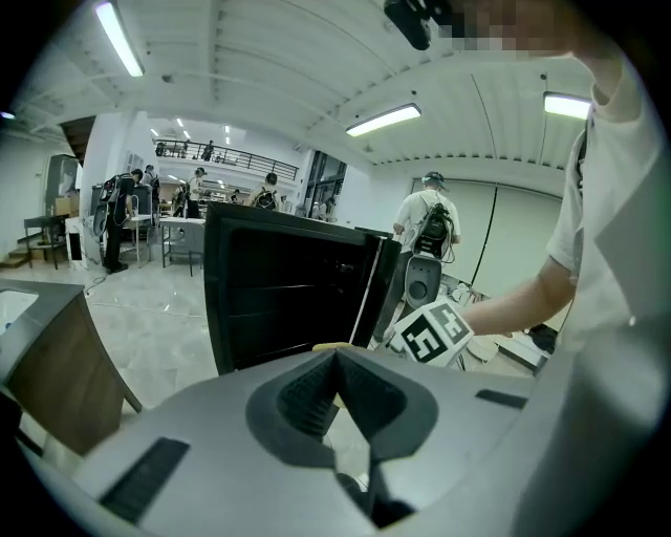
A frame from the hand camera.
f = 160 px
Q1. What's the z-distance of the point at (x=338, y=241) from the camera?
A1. ~33.3 centimetres

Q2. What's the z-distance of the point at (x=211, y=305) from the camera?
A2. ~21.4 centimetres

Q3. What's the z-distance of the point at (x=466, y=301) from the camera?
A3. ~218.1 centimetres

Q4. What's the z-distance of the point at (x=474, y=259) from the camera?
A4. ~225.6 centimetres

